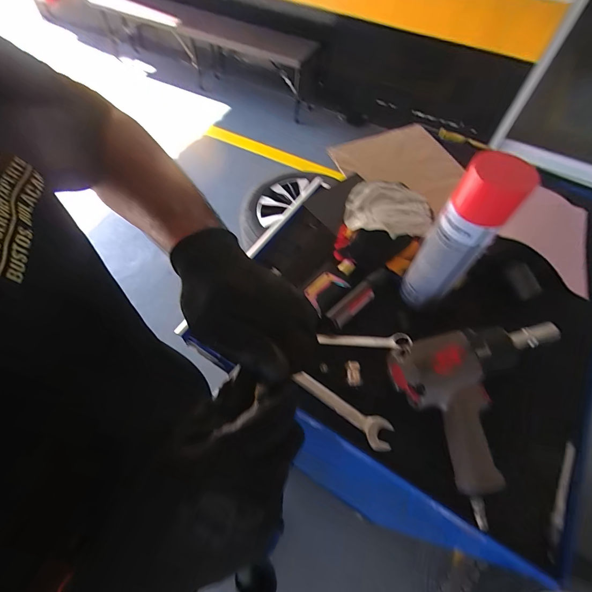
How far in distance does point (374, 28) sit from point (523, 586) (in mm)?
2844

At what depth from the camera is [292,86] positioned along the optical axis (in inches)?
95.47

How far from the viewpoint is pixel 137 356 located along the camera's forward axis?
0.346 metres

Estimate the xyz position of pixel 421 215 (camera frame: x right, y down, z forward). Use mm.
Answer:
(230, -149, 602)

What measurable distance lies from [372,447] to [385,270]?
263mm

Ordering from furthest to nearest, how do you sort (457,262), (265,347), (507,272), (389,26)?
(389,26) → (507,272) → (457,262) → (265,347)

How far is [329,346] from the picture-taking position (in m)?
0.465

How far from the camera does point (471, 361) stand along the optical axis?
1.322ft

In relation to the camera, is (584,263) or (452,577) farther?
(452,577)

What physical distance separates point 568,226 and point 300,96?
2.320 m

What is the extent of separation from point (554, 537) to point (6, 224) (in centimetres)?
58.2

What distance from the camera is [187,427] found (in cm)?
20.9

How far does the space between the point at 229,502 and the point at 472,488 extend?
32.1cm

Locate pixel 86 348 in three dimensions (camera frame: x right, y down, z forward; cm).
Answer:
(-21.5, 5.3, 33.4)

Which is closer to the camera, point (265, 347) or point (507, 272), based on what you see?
point (265, 347)

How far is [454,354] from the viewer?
399 mm

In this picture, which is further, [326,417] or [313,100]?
[313,100]

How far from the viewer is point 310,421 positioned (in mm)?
420

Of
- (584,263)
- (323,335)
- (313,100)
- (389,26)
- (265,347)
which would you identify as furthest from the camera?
(313,100)

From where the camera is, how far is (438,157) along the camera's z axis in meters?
0.702

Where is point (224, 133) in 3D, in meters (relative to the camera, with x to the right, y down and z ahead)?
(-0.534, -1.220, 2.459)

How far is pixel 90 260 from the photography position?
29.7 cm

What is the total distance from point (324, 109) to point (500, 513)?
2.756 meters
